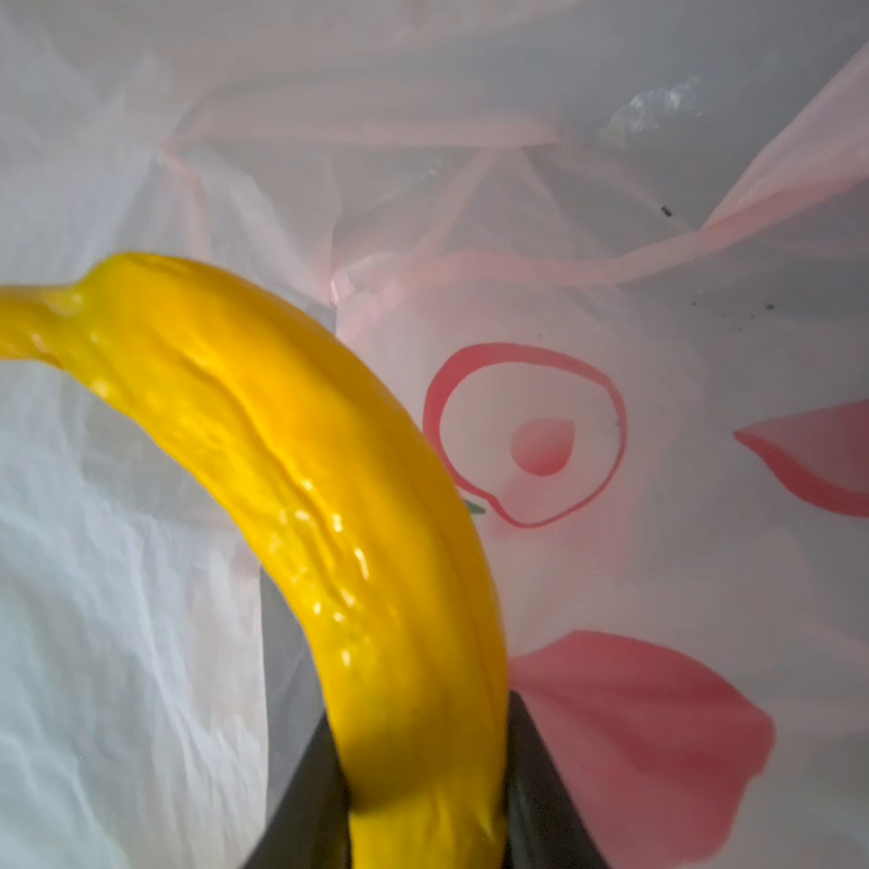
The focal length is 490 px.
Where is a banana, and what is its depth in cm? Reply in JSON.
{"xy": [292, 451], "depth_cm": 6.9}
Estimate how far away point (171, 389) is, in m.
0.068
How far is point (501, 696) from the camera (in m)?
0.075
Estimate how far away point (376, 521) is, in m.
0.070
